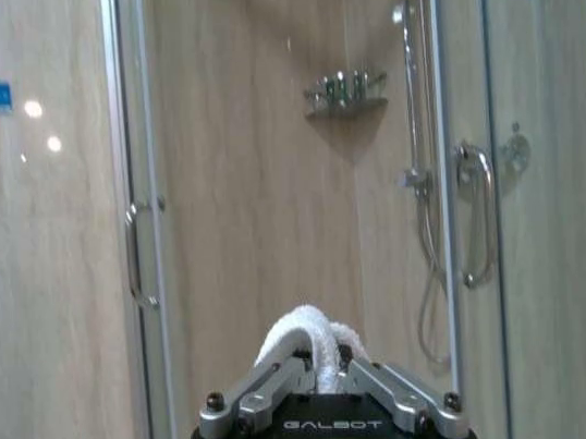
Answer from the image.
Which one is closer to the lens, point (560, 209) or point (247, 102), in this image? Reply in plain English.
Answer:
Comparing point (560, 209) and point (247, 102), the smaller distance from the camera belongs to point (560, 209).
Looking at this photo, what's the depth of point (400, 313)? Reply in plain English.
Answer:
Along the camera's viewing axis, point (400, 313) is 115.0 centimeters out.
Which is the closer of the two, point (200, 183) or point (355, 129)? Reply in plain English.
Answer:
Of the two, point (200, 183) and point (355, 129), the one nearest the camera is point (200, 183).
